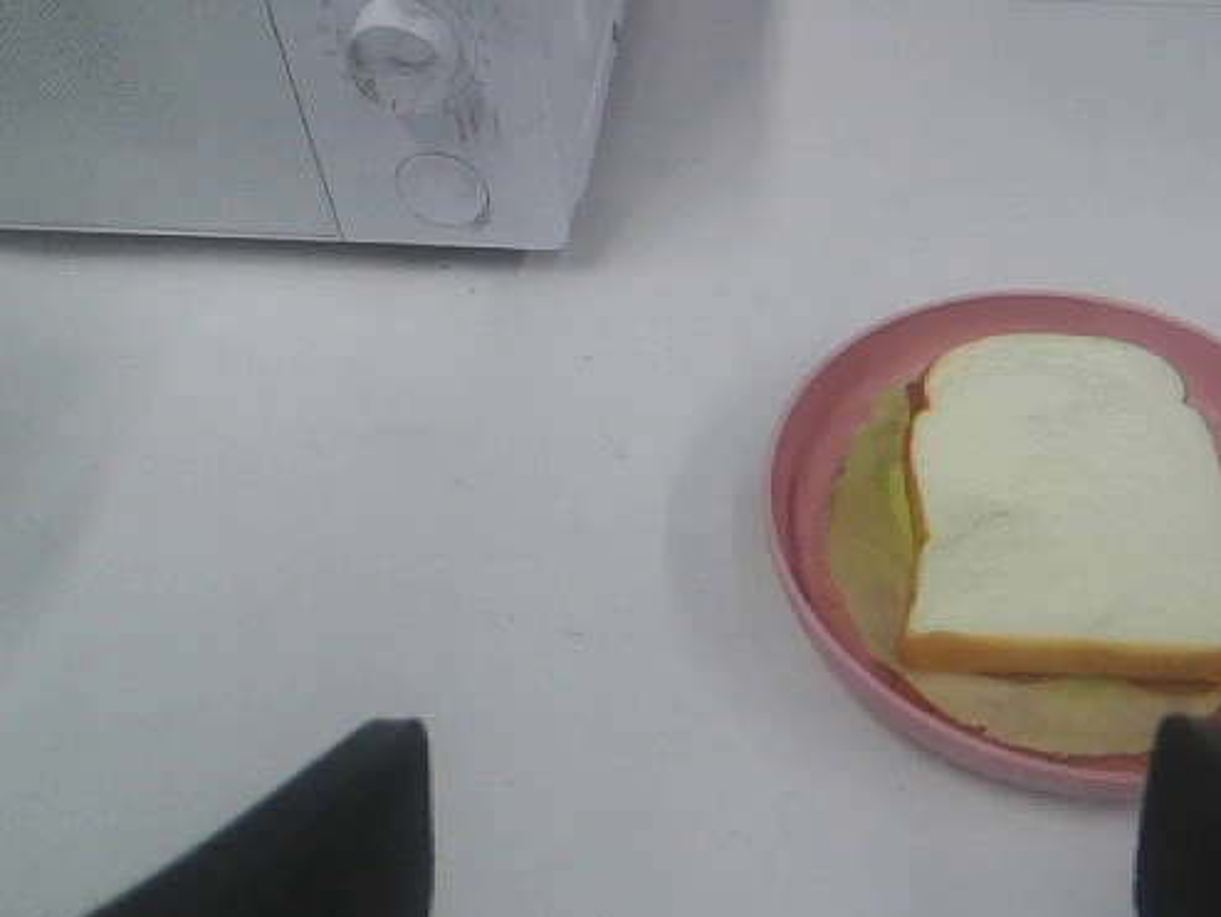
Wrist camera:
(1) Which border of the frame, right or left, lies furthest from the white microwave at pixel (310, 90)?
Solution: right
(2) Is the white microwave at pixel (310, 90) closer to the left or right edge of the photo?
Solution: left
